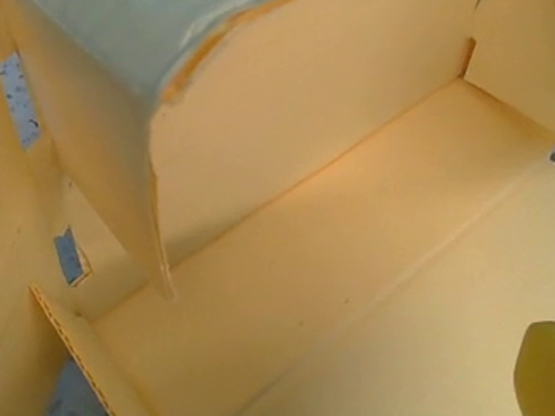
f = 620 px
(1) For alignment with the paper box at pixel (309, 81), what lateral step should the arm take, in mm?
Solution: About 22 millimetres to the right.
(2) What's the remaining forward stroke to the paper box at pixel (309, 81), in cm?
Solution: 7.6 centimetres from the fingertips.
